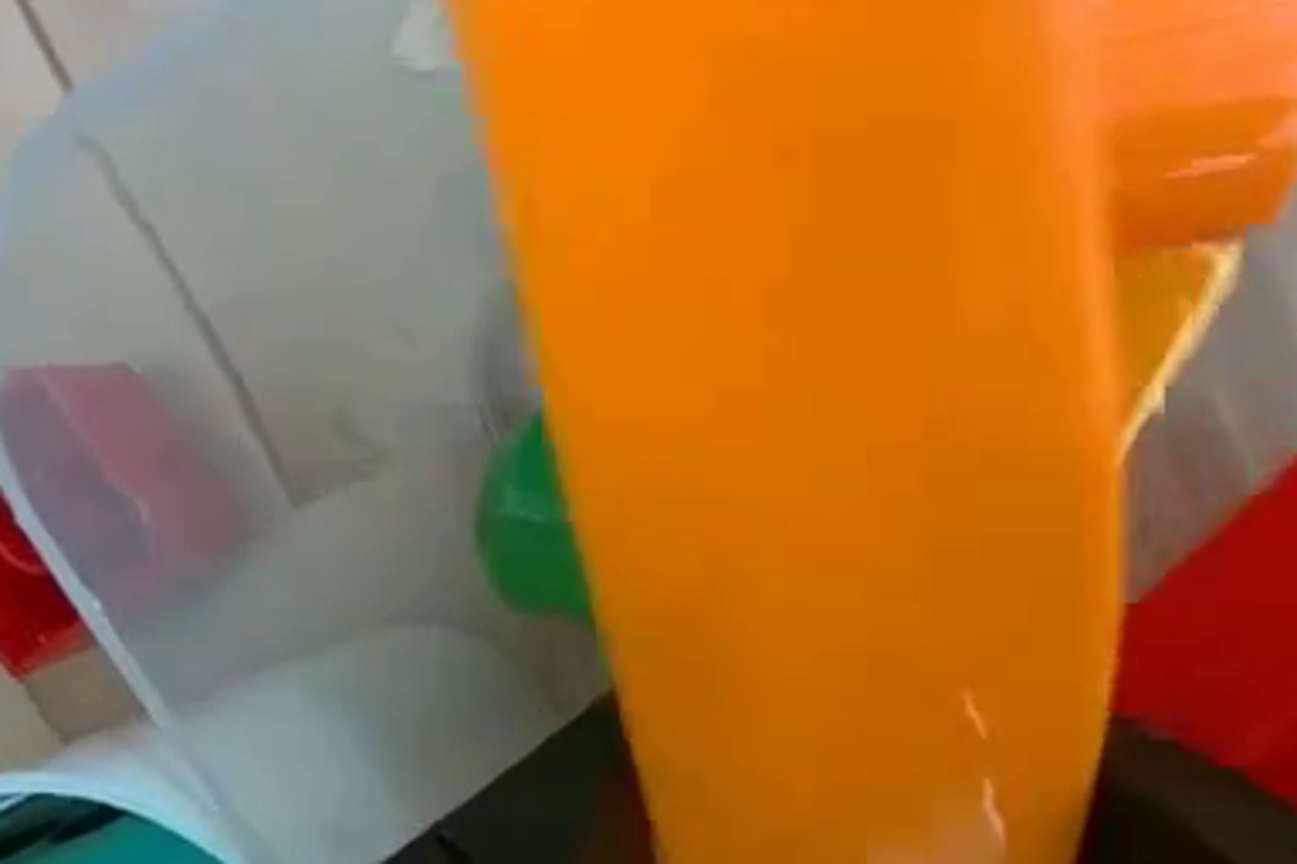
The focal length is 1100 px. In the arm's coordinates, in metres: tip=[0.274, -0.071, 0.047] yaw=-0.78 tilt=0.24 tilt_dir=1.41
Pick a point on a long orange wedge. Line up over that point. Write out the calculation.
Long orange wedge: at (811, 533)
Going straight down, the gripper lands at: (861, 749)
Error right in the picture ≈ -0.002 m
Error up in the picture ≈ 0.026 m
Picture right, in the arm's axes = (cos(yaw), sin(yaw)) = (cos(-0.78), sin(-0.78)) = (0.711, -0.703)
Picture up, in the arm's axes = (-sin(yaw), cos(yaw)) = (0.703, 0.711)
Move = error right × picture right + error up × picture up = -0.002 × (0.711, -0.703) + 0.026 × (0.703, 0.711) = (0.017, 0.020) m
Target = tip + move = (0.274, -0.071) + (0.017, 0.020) = (0.291, -0.051) m
Distance to move = √(0.017² + 0.020²) = 0.026 m
Lined up to begin with (within 0.02 m)? 0.026 ≥ 0.02, so no
